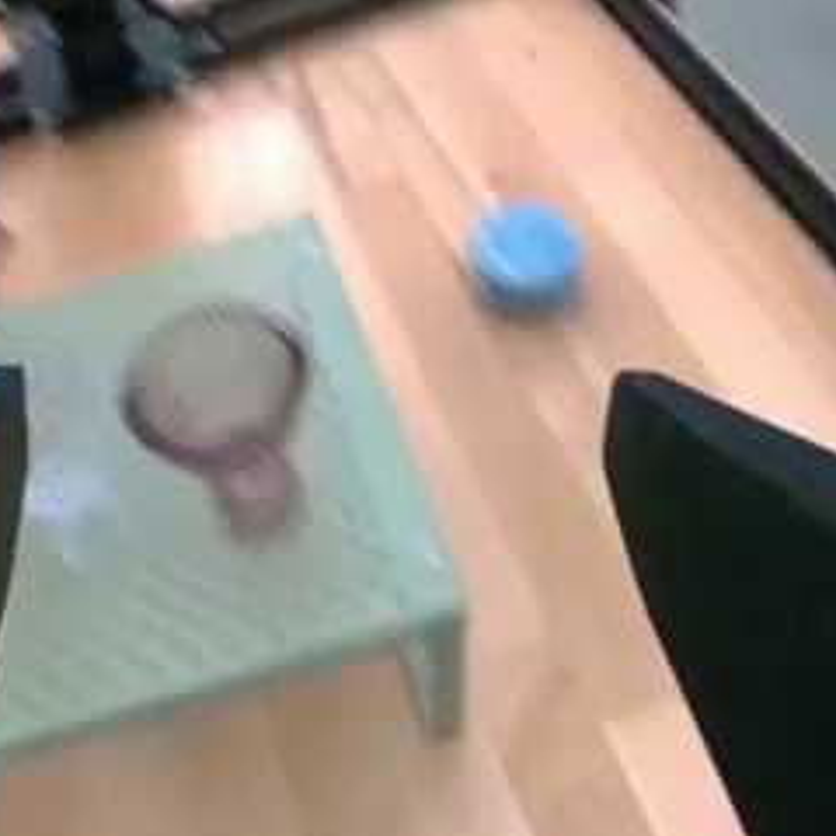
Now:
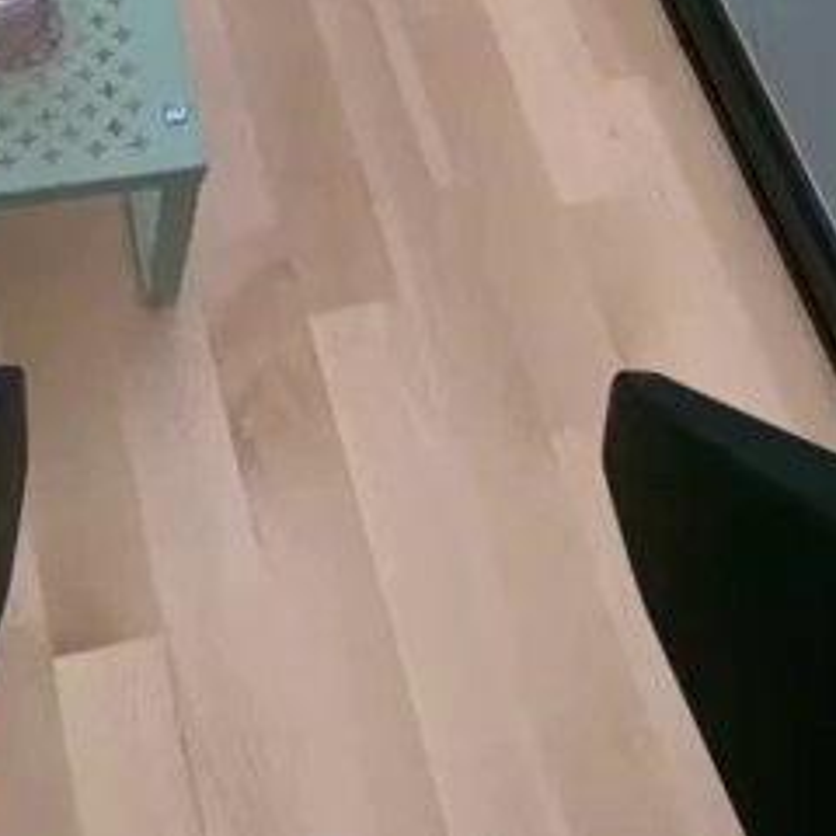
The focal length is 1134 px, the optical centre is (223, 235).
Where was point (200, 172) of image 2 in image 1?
[461, 609]
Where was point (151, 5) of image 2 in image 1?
[385, 456]
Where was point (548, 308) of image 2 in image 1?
out of view
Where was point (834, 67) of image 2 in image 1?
out of view
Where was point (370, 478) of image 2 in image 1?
out of view
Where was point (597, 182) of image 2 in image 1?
out of view
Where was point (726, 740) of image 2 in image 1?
on the gripper
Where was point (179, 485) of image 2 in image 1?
out of view
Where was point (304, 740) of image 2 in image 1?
out of view
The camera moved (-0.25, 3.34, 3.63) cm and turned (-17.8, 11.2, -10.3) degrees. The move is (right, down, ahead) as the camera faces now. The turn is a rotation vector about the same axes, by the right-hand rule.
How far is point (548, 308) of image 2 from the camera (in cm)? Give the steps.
Same point in image 1: out of view, so can't triangulate
Depth ~ 54.0 cm
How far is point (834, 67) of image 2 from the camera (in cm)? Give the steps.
Same point in image 1: out of view, so can't triangulate
Depth ~ 164.9 cm
